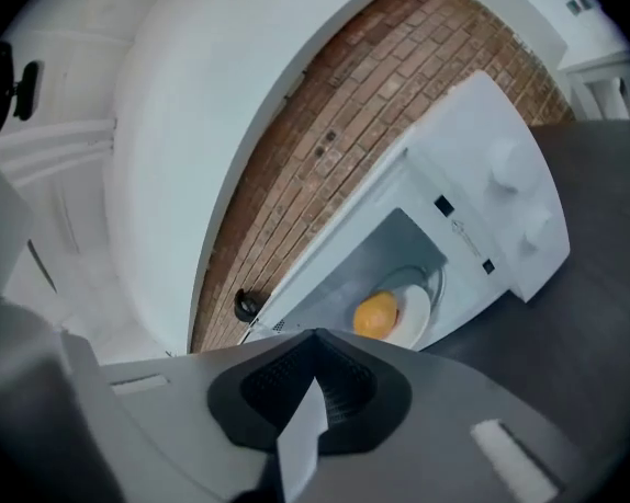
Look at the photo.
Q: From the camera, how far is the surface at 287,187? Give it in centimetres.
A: Around 66.2 cm
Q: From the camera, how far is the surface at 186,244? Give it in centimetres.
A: Around 78.7 cm
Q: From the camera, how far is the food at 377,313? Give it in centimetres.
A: Around 25.2 cm
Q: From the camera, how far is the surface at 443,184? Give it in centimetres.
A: Around 11.7 cm
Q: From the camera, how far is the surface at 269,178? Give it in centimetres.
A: Around 66.2 cm
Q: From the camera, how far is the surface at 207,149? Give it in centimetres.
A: Around 52.4 cm
